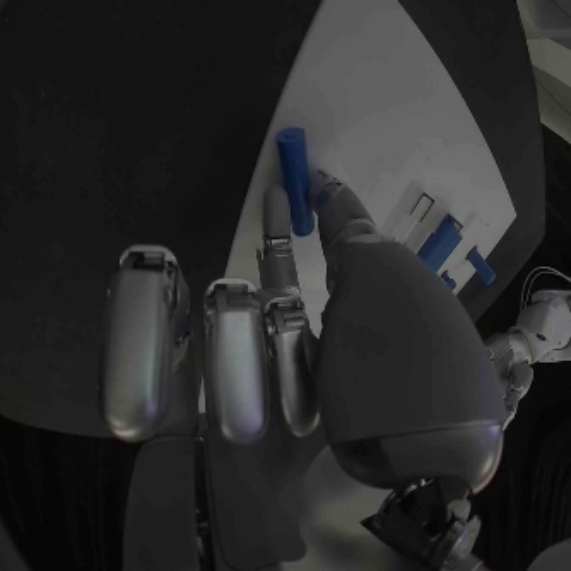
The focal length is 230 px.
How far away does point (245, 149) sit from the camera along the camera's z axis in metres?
0.114

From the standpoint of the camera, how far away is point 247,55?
0.084 metres

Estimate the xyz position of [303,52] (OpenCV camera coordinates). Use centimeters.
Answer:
(0.5, -8.7, 8.6)

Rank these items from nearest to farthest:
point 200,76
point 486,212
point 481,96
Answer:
1. point 200,76
2. point 481,96
3. point 486,212

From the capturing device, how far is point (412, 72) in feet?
0.323

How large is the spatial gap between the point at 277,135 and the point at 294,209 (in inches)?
1.46

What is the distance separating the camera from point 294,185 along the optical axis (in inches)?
4.75

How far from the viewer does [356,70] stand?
0.312 ft

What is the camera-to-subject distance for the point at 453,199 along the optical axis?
0.570ft

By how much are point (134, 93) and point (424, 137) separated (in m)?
0.177

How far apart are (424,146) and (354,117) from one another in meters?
0.065

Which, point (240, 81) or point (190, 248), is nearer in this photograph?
point (240, 81)

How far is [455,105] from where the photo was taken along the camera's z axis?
115mm

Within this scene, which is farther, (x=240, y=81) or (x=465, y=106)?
(x=465, y=106)

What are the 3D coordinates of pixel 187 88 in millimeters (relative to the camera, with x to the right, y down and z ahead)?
(-48, -71, 87)

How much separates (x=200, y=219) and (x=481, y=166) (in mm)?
249

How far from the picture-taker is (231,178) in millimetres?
122

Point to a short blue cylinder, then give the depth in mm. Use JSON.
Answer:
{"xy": [298, 183], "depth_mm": 120}
